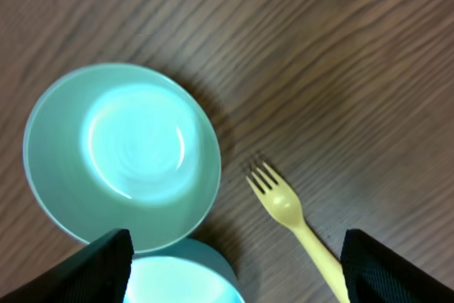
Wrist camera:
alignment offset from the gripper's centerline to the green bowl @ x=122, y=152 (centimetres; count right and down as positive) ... [-8.4, 3.1]
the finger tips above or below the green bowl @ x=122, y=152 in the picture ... below
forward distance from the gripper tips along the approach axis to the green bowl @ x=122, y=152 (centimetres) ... 12.5
